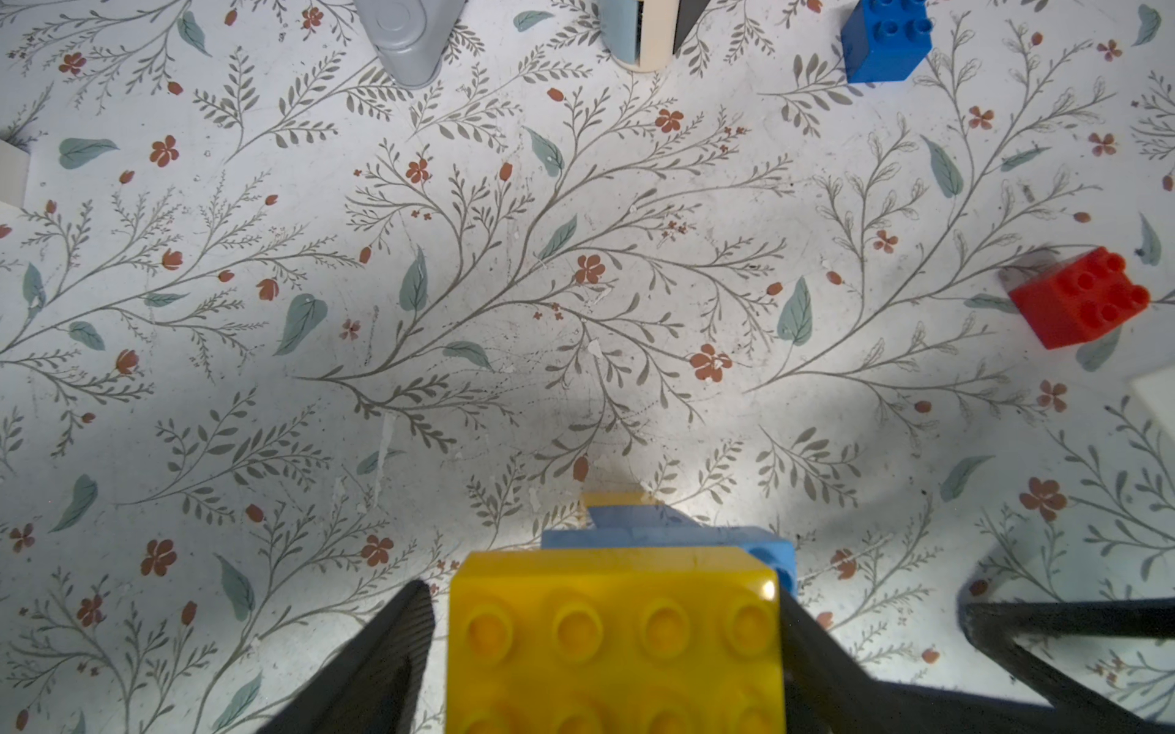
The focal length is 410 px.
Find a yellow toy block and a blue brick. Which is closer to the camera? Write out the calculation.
Yellow toy block: at (613, 637), depth ≈ 7.2 cm
Blue brick: at (886, 38), depth ≈ 20.7 cm
Depths: 7.2 < 20.7
Closer to the camera: yellow toy block
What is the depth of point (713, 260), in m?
0.21
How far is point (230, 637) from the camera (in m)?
0.19
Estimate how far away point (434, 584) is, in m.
0.19
